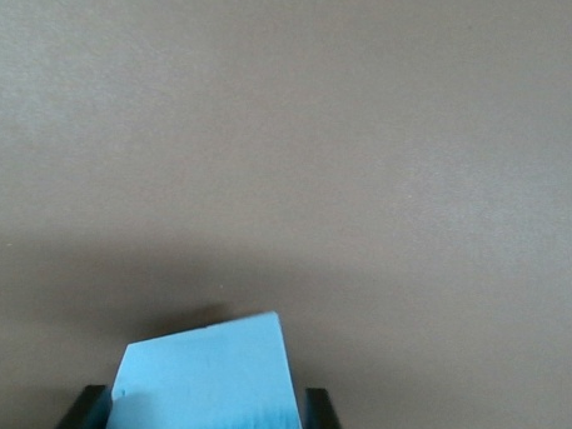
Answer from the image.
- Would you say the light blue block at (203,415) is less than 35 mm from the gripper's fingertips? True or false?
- True.
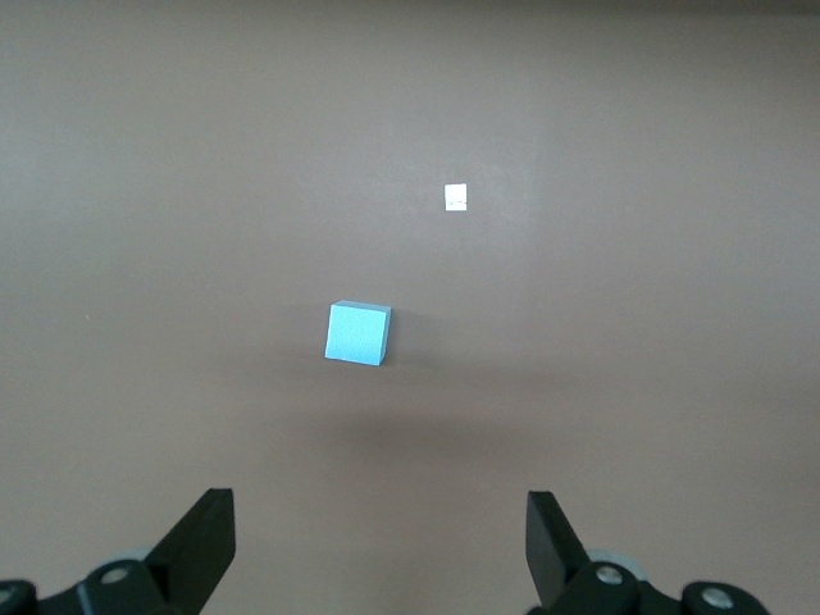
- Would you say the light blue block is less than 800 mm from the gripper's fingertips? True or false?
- True.
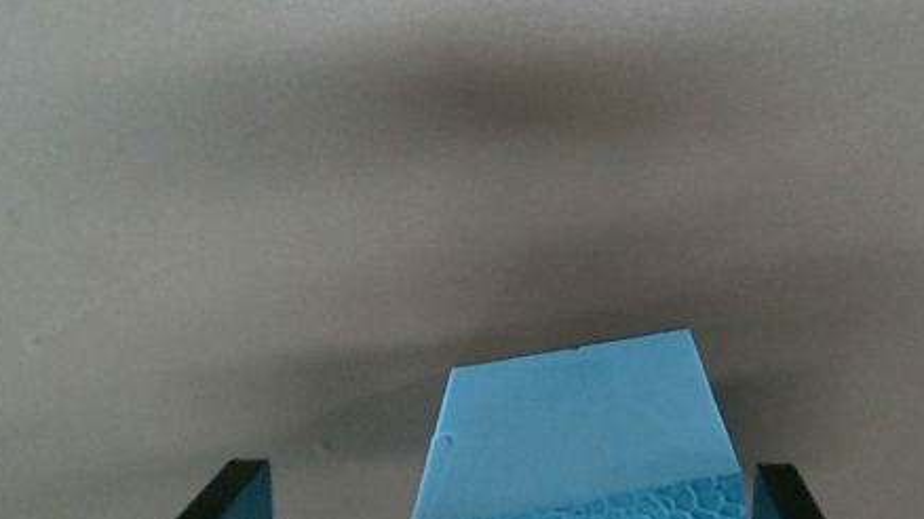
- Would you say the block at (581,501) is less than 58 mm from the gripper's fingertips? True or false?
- True.
